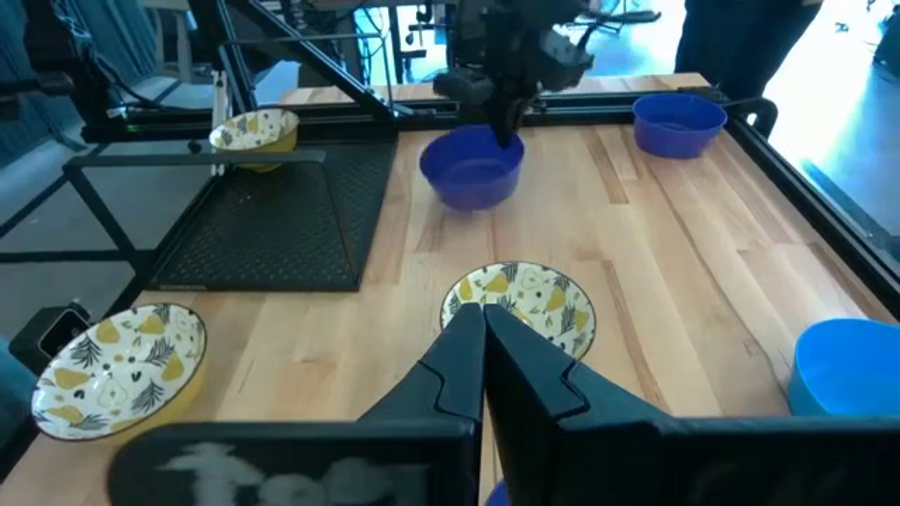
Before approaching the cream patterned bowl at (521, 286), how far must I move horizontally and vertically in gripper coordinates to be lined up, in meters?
right by 0.054, down by 0.117
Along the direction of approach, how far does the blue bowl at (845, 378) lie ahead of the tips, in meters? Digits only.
0.203
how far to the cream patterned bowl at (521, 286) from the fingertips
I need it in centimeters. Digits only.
30.3
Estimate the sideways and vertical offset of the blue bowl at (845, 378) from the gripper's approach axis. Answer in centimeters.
right by 30.4, down by 16.5
